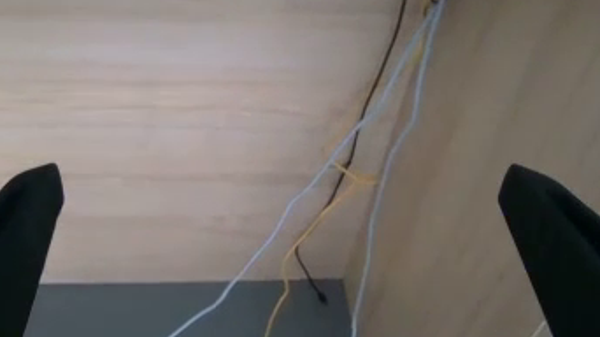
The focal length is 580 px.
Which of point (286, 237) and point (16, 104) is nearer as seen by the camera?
point (16, 104)

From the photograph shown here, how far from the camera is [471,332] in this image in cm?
75.7

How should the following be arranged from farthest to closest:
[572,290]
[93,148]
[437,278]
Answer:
[93,148]
[437,278]
[572,290]

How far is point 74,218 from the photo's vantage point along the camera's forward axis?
106.5 centimetres

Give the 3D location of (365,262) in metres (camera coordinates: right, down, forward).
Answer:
(0.125, 0.182, 1.133)

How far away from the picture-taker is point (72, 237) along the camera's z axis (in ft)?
3.61

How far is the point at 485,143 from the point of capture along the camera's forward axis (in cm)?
73.5

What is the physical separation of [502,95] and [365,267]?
518 mm

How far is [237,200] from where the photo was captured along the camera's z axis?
1085mm

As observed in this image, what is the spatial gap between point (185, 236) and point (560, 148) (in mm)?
728

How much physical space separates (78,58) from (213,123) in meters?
0.23

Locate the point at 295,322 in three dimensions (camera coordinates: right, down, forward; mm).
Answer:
(-8, 316, 1193)

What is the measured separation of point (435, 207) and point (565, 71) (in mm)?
303

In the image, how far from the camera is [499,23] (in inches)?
28.09

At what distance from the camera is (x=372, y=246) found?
3.613ft

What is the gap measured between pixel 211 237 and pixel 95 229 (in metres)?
0.22

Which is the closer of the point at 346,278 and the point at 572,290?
the point at 572,290

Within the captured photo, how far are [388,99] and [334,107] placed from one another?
86mm

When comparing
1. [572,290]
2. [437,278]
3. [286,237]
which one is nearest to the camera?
[572,290]

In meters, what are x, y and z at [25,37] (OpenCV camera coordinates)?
(-0.386, -0.183, 0.815)

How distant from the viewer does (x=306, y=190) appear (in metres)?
1.08

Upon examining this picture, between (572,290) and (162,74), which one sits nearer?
(572,290)

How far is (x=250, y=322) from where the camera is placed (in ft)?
3.87
